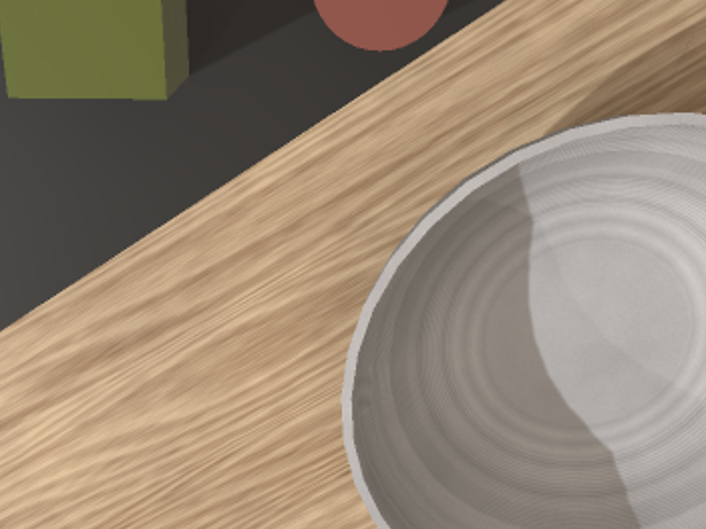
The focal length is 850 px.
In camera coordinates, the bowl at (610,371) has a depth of 30 cm.
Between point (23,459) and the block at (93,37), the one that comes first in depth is the block at (93,37).
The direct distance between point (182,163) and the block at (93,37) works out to 6 cm.
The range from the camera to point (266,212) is 28 cm.
